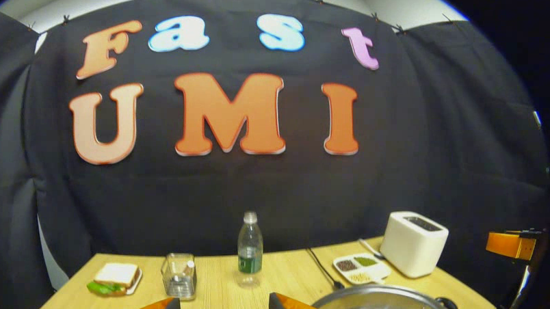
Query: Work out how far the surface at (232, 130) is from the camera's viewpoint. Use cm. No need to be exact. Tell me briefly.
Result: Estimated at 71cm.
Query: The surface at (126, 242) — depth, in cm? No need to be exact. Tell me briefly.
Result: About 64cm from the camera.
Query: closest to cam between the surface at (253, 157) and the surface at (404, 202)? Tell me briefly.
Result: The surface at (253, 157) is closest.
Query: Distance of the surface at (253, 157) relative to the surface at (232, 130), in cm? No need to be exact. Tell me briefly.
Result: About 13cm.
